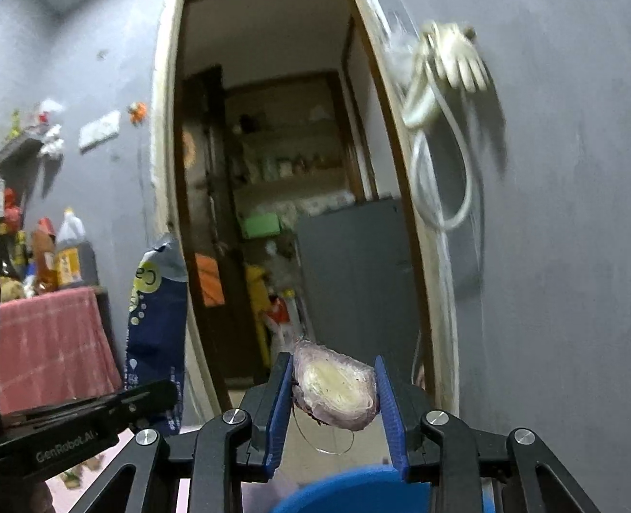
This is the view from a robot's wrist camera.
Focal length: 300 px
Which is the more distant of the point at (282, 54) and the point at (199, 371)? point at (282, 54)
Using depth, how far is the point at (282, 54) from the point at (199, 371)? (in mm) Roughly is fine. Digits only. 2002
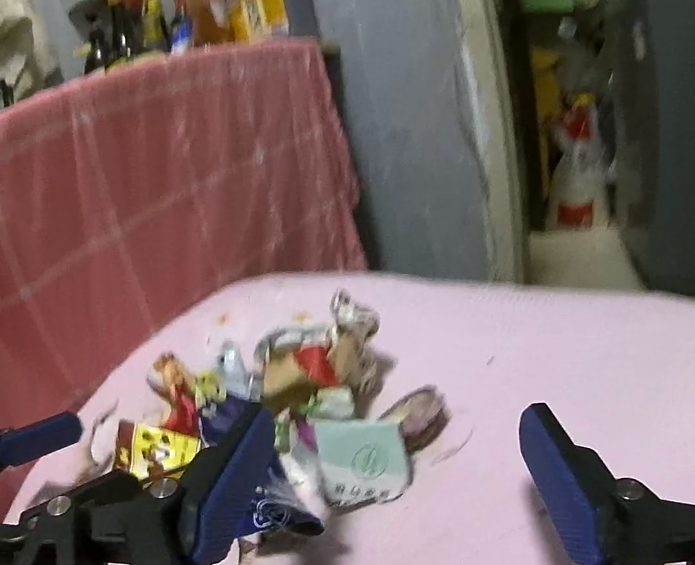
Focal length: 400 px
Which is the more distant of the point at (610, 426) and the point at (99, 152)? point at (99, 152)
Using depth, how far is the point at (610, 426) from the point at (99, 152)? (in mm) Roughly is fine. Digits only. 406
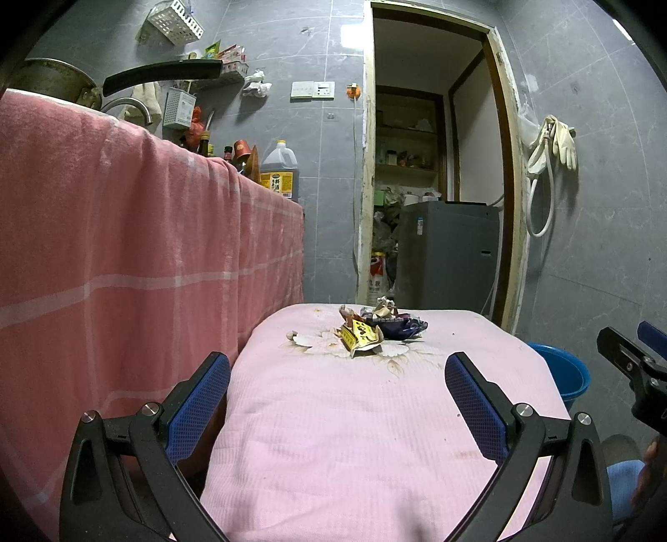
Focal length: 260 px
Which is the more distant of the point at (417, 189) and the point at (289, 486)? point at (417, 189)
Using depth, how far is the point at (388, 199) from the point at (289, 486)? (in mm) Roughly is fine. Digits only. 2087
